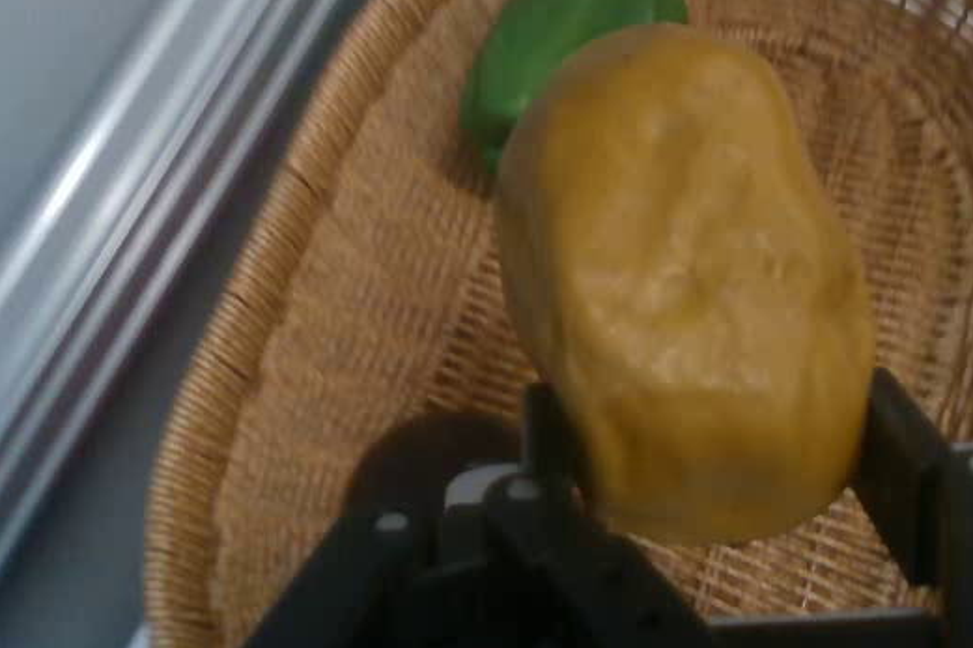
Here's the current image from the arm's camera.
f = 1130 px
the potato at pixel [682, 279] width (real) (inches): 2.0
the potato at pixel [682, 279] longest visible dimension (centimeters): 8.1
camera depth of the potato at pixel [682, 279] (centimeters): 15.8
